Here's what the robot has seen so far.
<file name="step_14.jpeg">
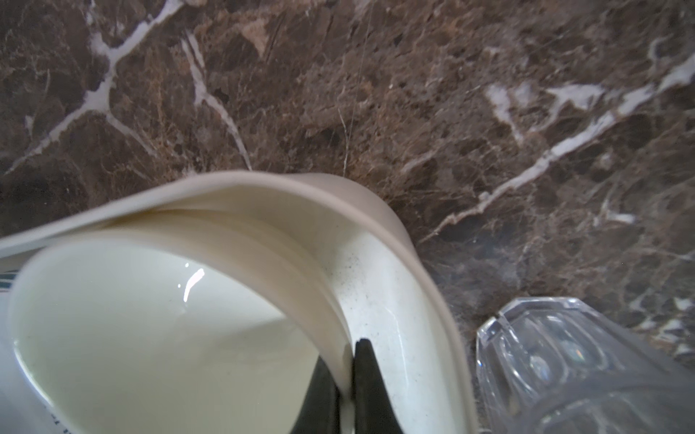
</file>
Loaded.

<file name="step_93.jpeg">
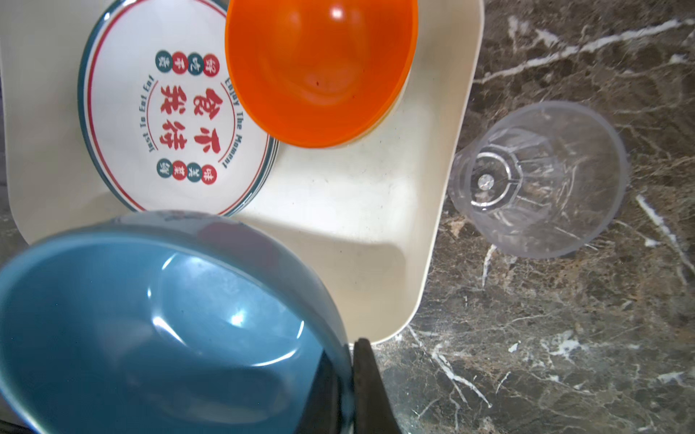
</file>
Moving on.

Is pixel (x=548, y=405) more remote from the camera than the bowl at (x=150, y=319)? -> yes
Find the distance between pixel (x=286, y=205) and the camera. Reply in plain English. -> About 254 mm from the camera.
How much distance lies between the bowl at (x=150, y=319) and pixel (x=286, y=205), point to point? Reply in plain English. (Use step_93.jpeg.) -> Around 154 mm, point to point.
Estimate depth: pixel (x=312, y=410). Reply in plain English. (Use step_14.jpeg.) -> About 62 mm from the camera.
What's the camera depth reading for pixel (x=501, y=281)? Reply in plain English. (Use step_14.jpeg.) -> I'd estimate 124 mm.
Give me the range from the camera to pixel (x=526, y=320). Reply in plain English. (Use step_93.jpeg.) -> Its depth is about 239 mm.
